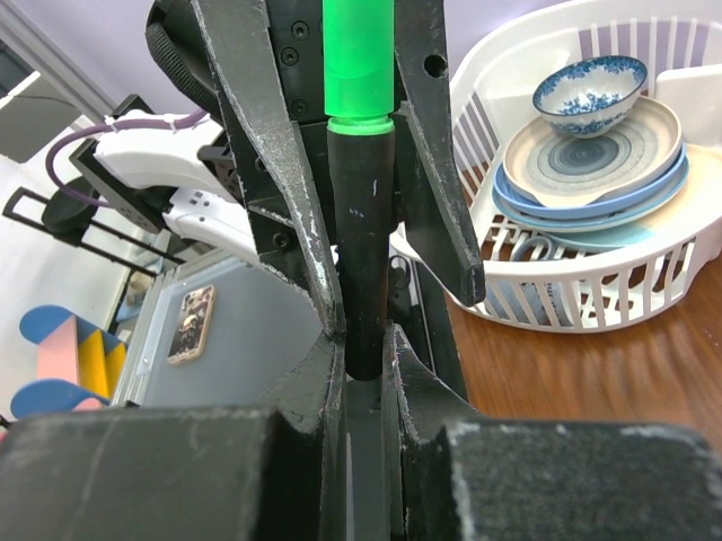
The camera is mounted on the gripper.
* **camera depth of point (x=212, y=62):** 13.9 cm
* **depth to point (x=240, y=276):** 81.8 cm
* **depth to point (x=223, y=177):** 32.5 cm
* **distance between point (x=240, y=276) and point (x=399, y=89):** 72.1 cm
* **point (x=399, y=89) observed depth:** 14.3 cm
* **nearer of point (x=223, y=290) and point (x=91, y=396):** point (x=223, y=290)
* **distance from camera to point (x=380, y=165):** 10.4 cm
